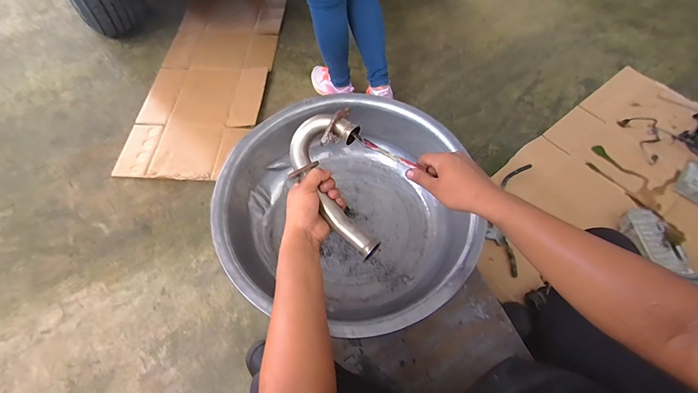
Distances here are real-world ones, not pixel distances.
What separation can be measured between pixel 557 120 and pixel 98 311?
1.806 metres

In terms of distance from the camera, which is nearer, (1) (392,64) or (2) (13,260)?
(2) (13,260)

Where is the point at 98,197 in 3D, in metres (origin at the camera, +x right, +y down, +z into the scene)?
(-0.898, 0.004, 1.192)

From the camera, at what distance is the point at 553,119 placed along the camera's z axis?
1.395 meters

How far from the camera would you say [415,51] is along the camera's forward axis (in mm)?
1570

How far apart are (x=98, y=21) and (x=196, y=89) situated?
0.469 metres

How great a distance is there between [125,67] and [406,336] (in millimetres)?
1639

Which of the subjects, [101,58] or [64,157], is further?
[101,58]

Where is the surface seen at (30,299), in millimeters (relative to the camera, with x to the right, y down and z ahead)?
(-983, 316, 1025)

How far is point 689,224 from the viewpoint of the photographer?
1.124 metres

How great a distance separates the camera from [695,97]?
1410 mm

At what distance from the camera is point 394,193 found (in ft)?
2.630

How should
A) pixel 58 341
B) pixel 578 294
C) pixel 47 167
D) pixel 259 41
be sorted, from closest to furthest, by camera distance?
1. pixel 578 294
2. pixel 58 341
3. pixel 47 167
4. pixel 259 41

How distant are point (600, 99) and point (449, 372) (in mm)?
1421

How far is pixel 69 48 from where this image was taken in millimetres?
1528

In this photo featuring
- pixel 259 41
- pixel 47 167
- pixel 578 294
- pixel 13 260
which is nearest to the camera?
pixel 578 294

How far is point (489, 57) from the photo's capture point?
156.1 cm

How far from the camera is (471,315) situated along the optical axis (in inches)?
26.36

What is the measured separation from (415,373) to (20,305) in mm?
1191

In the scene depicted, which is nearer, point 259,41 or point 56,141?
point 56,141

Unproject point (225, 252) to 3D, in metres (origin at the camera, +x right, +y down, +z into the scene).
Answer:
(-0.215, 0.098, 0.578)

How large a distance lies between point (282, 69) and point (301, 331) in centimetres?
135.5

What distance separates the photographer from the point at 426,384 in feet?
2.014
